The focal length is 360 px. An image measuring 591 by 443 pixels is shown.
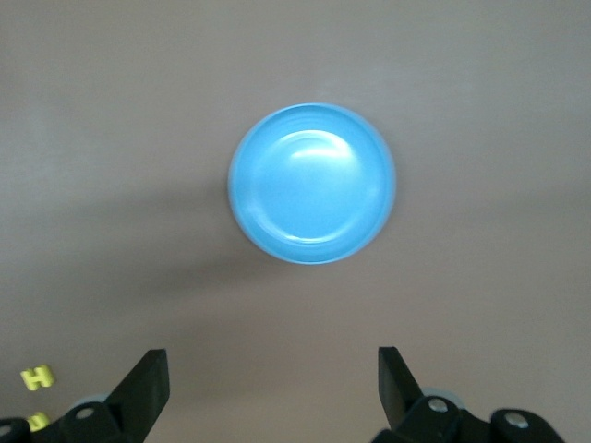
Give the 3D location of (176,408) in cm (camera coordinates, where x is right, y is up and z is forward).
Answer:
(-17.7, -27.2, 51.9)

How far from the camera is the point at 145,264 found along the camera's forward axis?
47.6 centimetres

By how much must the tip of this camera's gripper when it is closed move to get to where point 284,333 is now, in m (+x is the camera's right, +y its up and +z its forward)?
(-0.007, -0.095, 0.334)

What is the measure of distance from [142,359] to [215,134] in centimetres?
35.1

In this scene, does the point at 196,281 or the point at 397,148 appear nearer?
the point at 397,148

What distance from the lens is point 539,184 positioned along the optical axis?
0.462 meters

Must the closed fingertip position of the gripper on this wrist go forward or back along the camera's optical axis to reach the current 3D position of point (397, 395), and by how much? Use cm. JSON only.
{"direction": "back", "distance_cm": 4.4}

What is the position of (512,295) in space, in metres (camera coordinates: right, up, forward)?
(0.299, -0.101, 0.491)

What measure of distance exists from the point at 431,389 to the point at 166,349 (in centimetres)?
38.5

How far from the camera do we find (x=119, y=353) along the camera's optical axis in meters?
0.501

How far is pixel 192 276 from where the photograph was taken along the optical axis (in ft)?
1.576

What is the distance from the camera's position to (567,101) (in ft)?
1.450

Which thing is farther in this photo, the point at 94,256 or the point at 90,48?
the point at 94,256

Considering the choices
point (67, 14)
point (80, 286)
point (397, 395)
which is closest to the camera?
point (397, 395)

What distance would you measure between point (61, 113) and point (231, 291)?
0.309 metres

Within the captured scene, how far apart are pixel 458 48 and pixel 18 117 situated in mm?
548

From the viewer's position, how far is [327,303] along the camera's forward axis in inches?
19.29

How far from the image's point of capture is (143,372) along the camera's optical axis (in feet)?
0.417

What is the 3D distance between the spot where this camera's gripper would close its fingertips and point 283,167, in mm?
314

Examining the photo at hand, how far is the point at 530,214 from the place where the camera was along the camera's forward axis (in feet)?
1.541

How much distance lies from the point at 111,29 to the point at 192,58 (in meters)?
0.101

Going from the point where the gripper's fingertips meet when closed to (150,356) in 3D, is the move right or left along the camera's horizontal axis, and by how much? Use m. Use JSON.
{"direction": "left", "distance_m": 0.047}

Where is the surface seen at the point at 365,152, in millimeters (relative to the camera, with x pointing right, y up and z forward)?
(84, 87, 442)

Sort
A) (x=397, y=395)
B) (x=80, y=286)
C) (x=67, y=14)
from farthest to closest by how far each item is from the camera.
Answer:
1. (x=80, y=286)
2. (x=67, y=14)
3. (x=397, y=395)

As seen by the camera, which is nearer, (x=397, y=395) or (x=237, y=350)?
(x=397, y=395)

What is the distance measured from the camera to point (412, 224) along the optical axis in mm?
471

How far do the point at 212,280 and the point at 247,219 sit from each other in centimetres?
10.2
